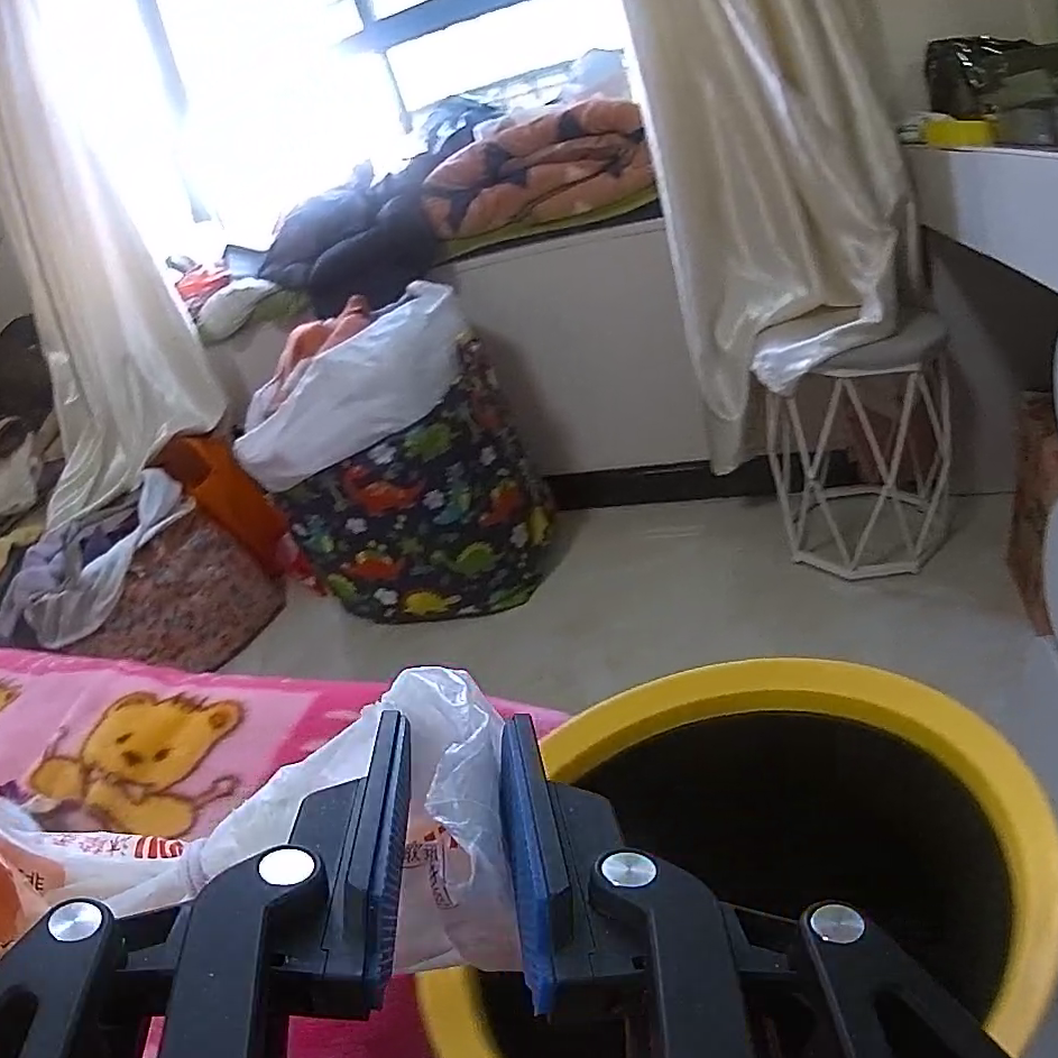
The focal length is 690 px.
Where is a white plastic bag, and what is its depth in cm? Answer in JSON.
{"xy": [362, 388], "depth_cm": 114.6}
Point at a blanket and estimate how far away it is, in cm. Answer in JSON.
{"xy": [569, 161], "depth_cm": 120.0}
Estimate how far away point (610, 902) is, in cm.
7.3
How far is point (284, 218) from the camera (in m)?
1.651
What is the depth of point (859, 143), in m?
0.823
